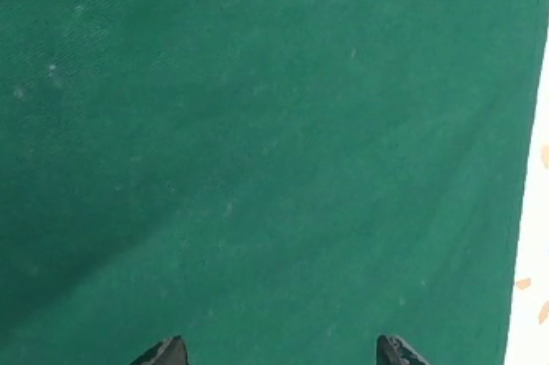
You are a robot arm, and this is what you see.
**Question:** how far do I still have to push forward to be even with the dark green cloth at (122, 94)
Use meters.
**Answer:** About 0.059 m.

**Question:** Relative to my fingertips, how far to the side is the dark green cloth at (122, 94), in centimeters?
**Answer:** 4.2 cm to the left.

